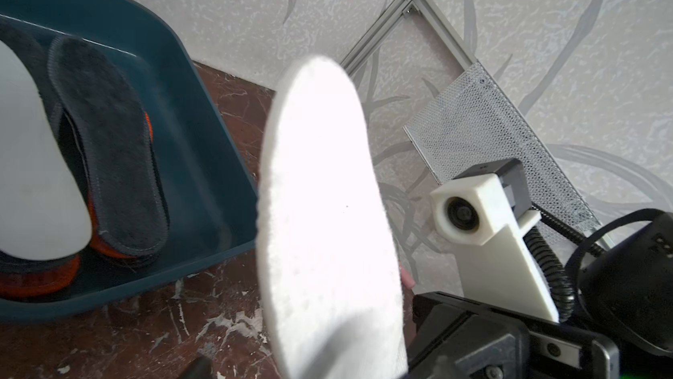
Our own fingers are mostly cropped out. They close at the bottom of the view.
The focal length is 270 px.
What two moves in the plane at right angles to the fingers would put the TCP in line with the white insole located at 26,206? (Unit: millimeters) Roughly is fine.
Move the gripper 216 mm to the left and 7 mm up.

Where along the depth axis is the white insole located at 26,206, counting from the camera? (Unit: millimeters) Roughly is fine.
I'd say 194 mm.

